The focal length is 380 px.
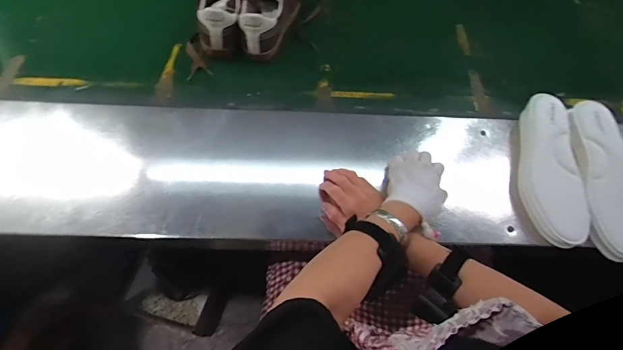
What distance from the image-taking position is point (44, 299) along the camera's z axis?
101.9 cm

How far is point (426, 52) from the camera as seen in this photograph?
31.43 inches

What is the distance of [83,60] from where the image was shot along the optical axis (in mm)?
1246

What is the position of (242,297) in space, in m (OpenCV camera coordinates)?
(-0.216, 0.383, 1.184)

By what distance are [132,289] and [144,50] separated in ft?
2.473

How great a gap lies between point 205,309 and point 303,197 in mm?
758

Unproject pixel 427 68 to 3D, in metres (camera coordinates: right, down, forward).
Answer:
(0.252, -0.231, 0.819)

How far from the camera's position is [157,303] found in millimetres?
1145

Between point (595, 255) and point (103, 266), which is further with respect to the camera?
point (103, 266)

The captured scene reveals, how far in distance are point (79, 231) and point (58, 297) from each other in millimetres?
678

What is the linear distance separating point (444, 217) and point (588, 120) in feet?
0.983

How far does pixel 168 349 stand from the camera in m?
1.105

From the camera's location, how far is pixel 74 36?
121.7cm

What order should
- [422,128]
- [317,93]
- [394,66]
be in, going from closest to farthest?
[422,128] → [317,93] → [394,66]

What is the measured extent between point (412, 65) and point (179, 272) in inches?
35.11

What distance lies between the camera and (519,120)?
0.647m

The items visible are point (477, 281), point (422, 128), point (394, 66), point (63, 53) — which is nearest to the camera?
point (477, 281)

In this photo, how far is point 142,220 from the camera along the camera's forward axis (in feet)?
1.794

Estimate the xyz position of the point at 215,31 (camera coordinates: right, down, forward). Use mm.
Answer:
(-177, -265, 696)

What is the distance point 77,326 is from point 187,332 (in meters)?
0.297

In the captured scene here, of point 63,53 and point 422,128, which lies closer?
point 422,128

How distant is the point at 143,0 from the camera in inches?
45.38

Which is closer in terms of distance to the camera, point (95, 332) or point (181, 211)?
point (181, 211)
